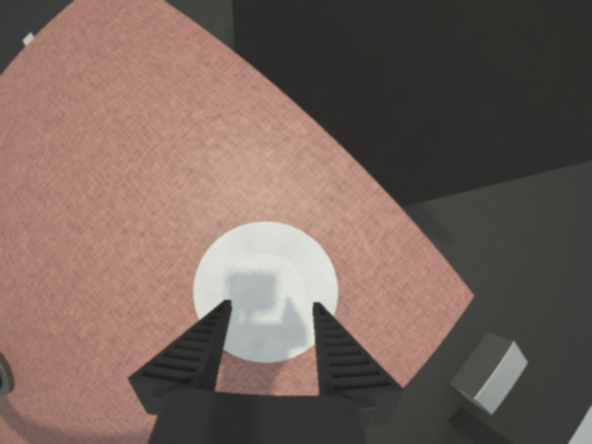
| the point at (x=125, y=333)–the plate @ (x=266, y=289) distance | 19.6 centimeters |
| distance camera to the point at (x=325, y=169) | 34.8 centimeters |
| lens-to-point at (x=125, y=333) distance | 29.7 centimeters |
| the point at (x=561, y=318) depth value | 147.3 centimeters |
